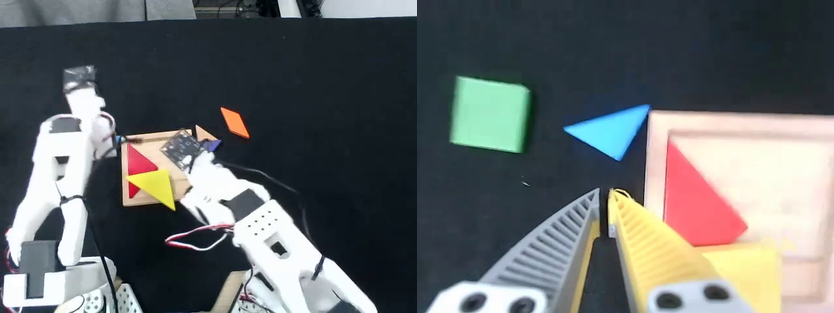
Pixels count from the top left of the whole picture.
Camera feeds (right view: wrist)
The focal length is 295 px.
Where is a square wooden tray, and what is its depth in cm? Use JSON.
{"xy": [654, 163], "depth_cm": 16.4}
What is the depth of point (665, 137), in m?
0.161
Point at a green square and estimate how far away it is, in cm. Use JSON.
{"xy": [489, 114], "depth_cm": 15.3}
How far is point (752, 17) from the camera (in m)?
0.162
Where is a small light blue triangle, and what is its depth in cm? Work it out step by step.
Pixel: (609, 130)
Endpoints: (606, 115), (618, 161)
Apparent size = √((618 - 606)² + (161 - 115)²) = 48 px
Physical size ≈ 2.6 cm
Depth = focal length · physical size / apparent size = 295 · 2.6 / 48 = 16.0 cm
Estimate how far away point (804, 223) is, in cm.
17.2
